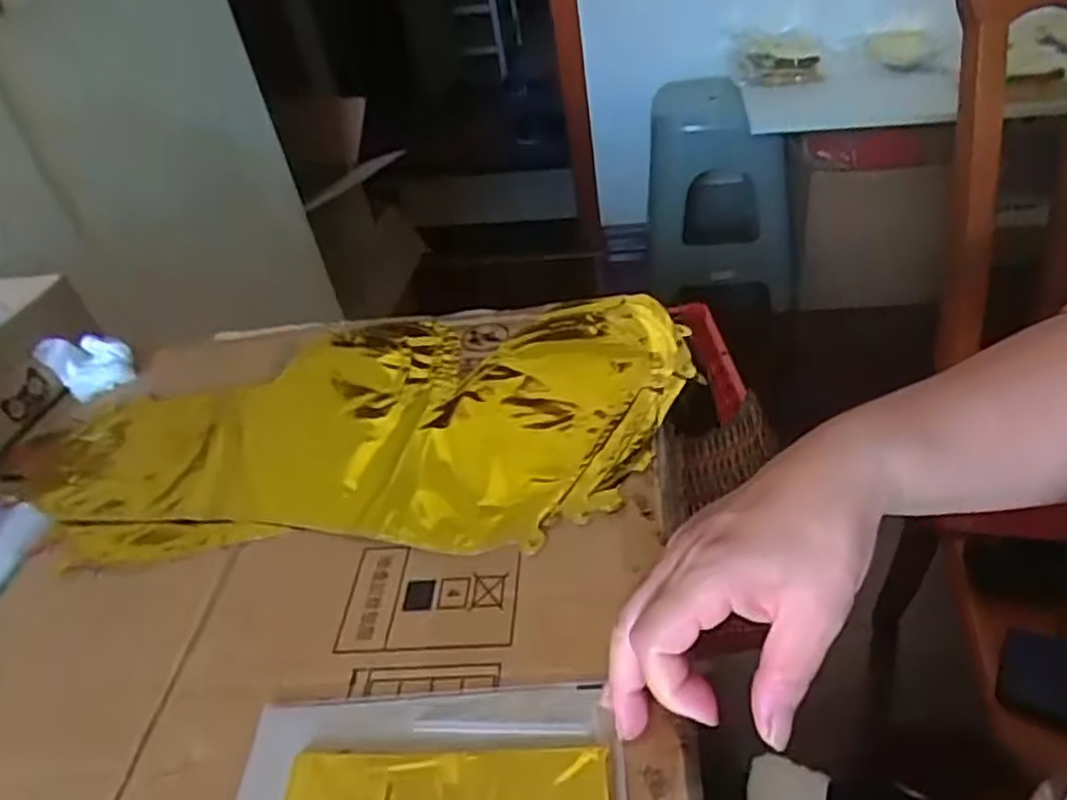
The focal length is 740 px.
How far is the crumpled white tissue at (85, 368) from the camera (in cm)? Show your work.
Endpoints: (35, 358), (134, 358)
Physical size ≈ 7.7 cm
Size in pixels = 134 − 35 = 99 px
Depth = focal length × physical size ÷ size in pixels = 740 × 7.7 ÷ 99 = 57.6 cm
